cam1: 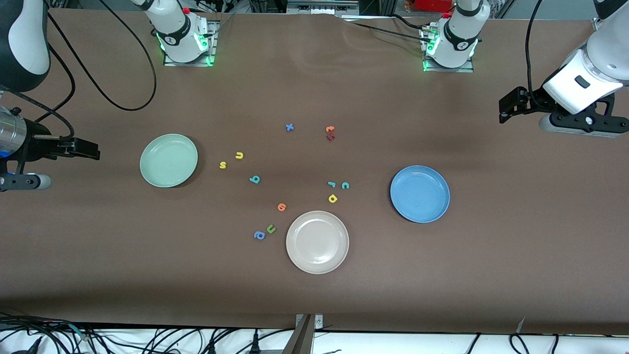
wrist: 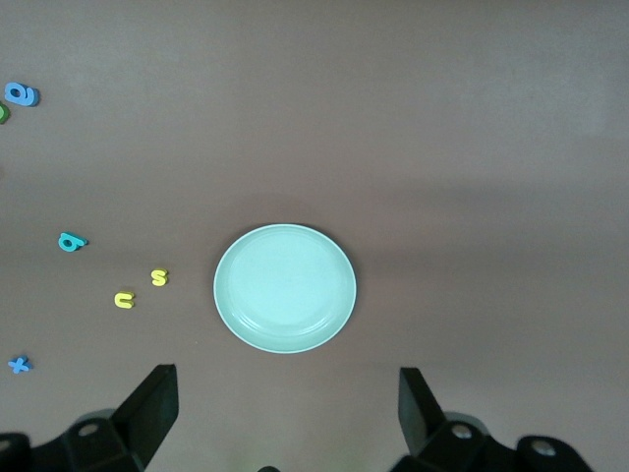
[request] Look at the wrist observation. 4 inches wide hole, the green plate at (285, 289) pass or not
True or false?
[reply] false
